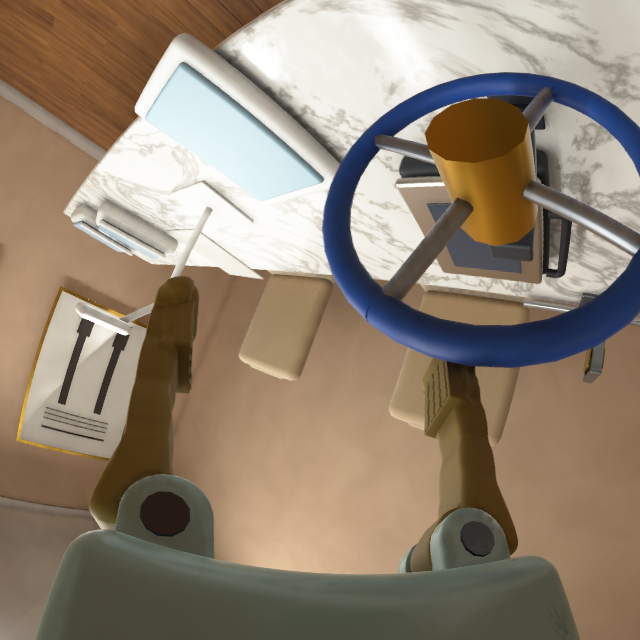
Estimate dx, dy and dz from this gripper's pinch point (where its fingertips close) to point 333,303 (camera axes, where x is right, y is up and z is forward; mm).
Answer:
(102, 132, 2337)

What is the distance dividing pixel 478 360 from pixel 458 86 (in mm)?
177

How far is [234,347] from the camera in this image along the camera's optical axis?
293.2 centimetres

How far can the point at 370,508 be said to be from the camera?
1728mm

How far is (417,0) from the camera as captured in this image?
0.606ft

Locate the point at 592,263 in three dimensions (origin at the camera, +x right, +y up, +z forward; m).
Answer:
(0.469, 0.097, 0.421)

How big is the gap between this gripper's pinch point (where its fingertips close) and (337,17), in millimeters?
326

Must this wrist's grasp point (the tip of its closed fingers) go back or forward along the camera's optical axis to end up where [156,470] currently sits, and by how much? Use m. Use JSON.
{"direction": "back", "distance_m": 0.080}

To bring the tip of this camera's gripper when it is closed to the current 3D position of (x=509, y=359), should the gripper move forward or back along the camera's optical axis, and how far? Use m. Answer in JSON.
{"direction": "back", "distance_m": 0.035}

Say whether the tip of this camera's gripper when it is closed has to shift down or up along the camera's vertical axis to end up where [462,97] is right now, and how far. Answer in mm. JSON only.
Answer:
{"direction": "up", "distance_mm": 152}

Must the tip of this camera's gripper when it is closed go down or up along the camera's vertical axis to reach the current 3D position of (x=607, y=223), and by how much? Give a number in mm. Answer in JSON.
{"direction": "up", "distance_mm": 45}

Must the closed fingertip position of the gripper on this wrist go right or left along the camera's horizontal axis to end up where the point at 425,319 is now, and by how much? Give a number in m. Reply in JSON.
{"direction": "right", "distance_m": 0.041}

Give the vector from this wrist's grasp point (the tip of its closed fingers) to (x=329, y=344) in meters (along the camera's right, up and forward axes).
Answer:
(0.069, -0.170, 2.217)

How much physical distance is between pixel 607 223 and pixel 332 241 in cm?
13.1

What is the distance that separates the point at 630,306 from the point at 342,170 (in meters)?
0.166

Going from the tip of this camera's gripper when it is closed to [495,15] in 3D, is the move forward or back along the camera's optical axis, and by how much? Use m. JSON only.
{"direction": "forward", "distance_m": 0.032}

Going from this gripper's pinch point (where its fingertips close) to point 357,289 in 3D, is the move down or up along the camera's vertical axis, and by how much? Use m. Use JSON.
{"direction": "up", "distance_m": 0.020}

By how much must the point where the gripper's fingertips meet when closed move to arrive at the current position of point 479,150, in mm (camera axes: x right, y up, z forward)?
(64, 74, -28)

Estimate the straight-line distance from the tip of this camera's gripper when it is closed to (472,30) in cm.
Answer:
31.3

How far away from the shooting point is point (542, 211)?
1.053 feet
